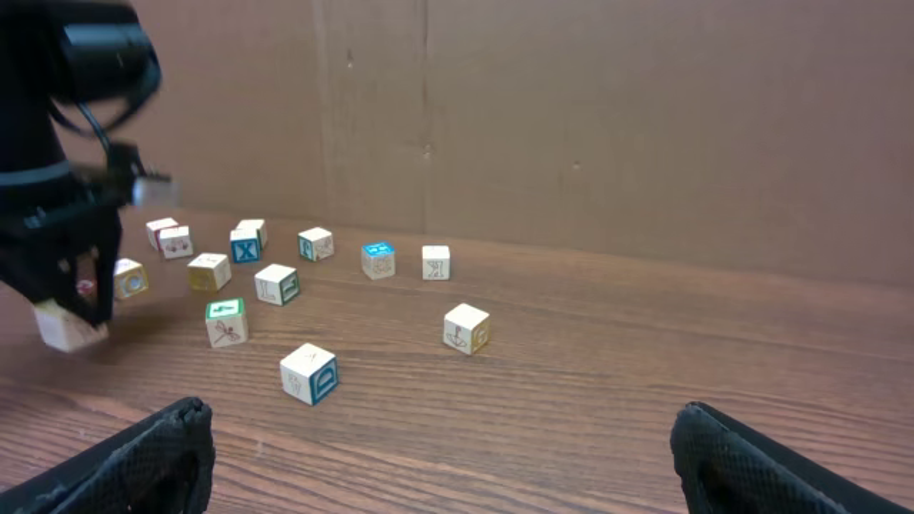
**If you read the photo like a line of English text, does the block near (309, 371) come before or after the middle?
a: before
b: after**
a: before

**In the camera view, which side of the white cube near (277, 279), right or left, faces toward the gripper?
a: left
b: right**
b: right

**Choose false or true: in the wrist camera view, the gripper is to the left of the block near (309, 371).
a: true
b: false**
b: false

